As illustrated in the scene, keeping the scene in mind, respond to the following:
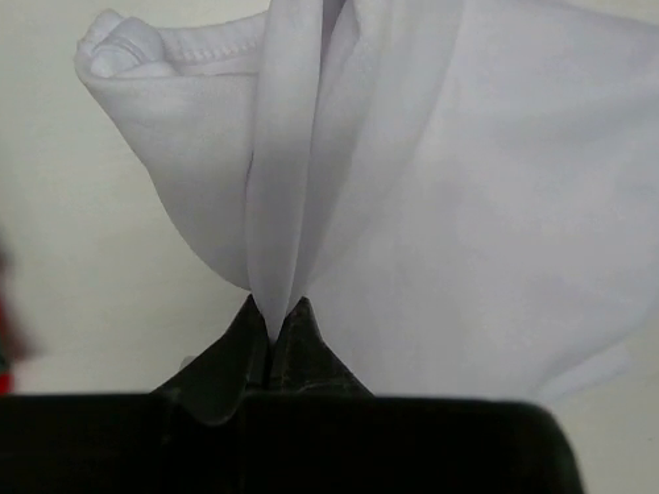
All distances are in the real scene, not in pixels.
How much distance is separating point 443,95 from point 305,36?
84 mm

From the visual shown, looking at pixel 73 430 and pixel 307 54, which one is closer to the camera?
pixel 73 430

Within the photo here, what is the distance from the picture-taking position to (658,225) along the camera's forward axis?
244mm

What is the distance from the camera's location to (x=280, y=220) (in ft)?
0.456

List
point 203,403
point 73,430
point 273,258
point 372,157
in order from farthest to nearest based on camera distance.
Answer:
point 372,157 > point 273,258 > point 203,403 > point 73,430

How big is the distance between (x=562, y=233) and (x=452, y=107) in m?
0.077

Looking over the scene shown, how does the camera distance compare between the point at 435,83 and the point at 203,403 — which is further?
the point at 435,83

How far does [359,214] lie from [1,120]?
0.174 m

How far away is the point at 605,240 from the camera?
24.1 cm

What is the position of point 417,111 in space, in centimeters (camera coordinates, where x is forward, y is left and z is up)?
(20.8, -3.5, 5.4)

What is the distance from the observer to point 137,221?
245 millimetres

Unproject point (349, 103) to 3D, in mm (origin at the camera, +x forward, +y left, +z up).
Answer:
(176, -7, 49)

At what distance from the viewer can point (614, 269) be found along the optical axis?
0.243 m

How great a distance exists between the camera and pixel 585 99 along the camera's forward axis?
8.71 inches

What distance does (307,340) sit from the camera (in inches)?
4.20

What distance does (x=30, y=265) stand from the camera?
0.244 m

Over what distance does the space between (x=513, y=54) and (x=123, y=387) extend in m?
0.239

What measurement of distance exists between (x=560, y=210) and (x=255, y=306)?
0.163 metres

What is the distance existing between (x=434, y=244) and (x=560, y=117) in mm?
74

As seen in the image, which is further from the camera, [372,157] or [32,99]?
[32,99]

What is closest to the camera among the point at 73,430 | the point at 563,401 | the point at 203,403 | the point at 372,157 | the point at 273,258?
the point at 73,430

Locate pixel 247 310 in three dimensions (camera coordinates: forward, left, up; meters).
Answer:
(0.128, 0.021, -0.016)

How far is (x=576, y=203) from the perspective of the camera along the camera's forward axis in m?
0.236
